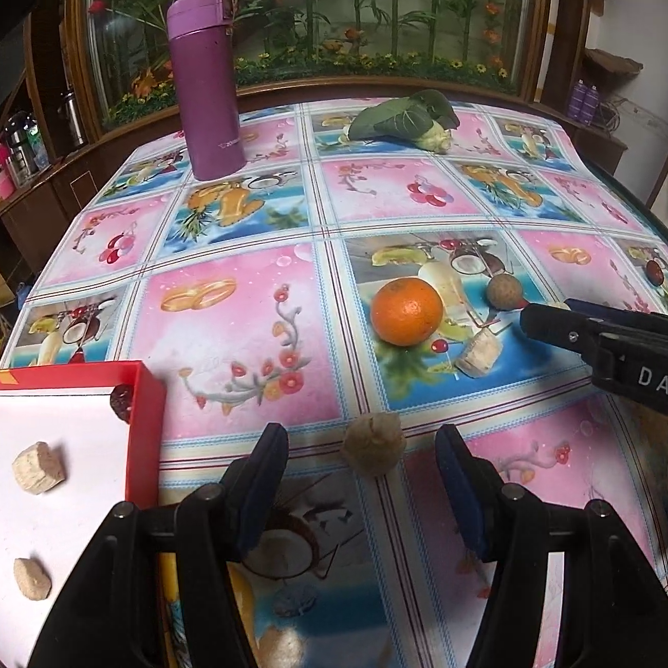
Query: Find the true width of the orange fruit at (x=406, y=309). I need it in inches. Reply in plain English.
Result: I'd put it at 1.4 in.
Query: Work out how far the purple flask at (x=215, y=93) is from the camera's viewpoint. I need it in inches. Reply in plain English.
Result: It's roughly 8.3 in from the lens.
